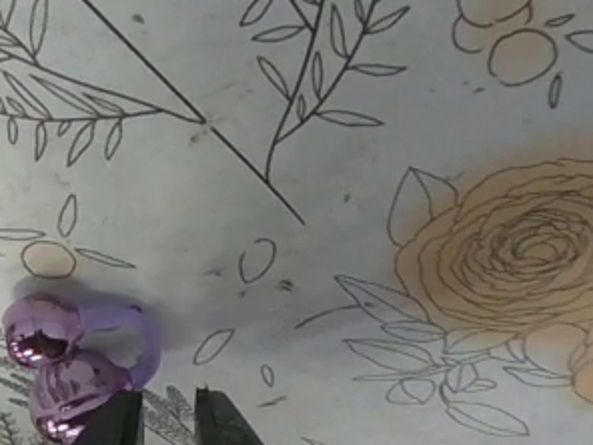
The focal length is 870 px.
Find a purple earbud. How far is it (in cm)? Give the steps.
Pixel: (79, 377)
Edge pixels: (37, 374), (155, 329)
Span in pixels = √((155 - 37)² + (374 - 329)²) = 126 px
True span ≈ 2.2 cm
Depth = focal length × true span / span in pixels = 870 × 2.2 / 126 = 15.2 cm
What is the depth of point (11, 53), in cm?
11.0
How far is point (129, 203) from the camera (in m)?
0.130
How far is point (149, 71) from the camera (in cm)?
11.1
